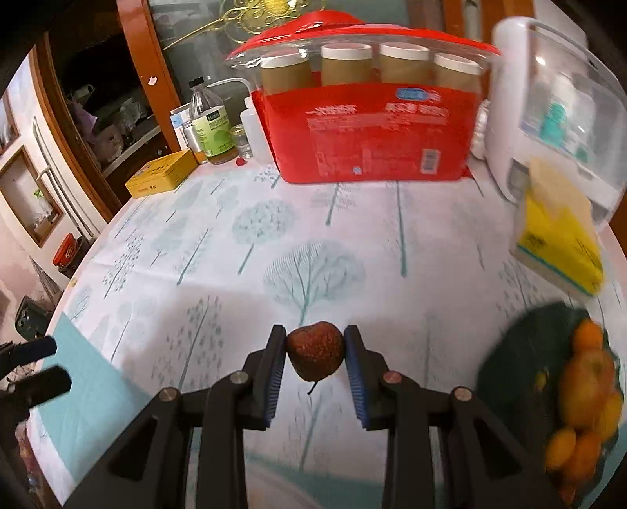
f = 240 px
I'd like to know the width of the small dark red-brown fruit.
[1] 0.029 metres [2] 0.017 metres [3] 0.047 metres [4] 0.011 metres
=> [1] 0.029 metres
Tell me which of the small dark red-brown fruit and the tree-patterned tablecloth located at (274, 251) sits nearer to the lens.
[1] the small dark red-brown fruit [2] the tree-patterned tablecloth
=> [1] the small dark red-brown fruit
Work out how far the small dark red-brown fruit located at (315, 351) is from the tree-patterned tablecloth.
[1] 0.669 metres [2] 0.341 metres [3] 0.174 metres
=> [3] 0.174 metres
